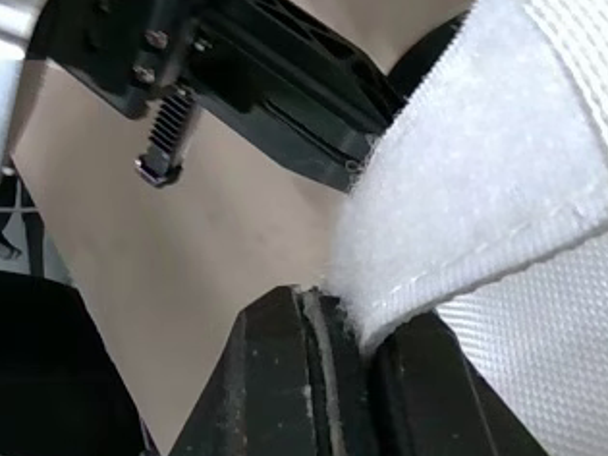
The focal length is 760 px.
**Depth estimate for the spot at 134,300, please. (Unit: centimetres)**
Approximately 30.6 cm.

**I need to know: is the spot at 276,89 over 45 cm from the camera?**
No.

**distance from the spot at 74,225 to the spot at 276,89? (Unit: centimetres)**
The distance is about 18.4 cm.

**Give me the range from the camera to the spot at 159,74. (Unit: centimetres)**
Somewhere near 18.1 cm.

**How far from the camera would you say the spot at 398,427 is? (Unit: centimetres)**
That's 6.5 cm.

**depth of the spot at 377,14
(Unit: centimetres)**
Estimated at 24.7 cm.

